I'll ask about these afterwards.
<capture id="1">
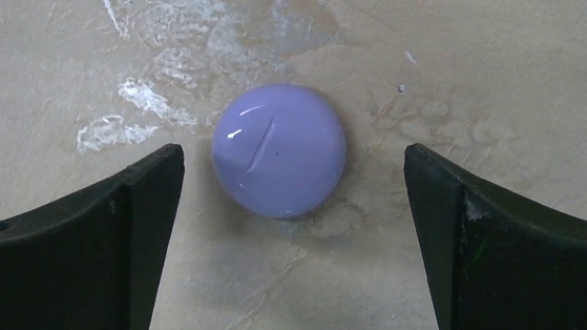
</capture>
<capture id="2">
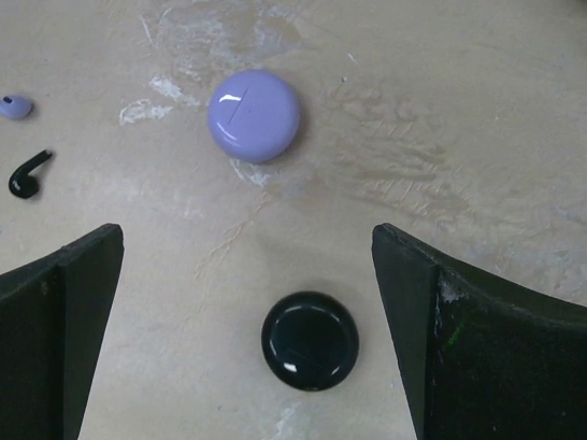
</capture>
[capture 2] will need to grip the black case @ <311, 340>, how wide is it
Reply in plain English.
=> It's about 4.8 centimeters across.
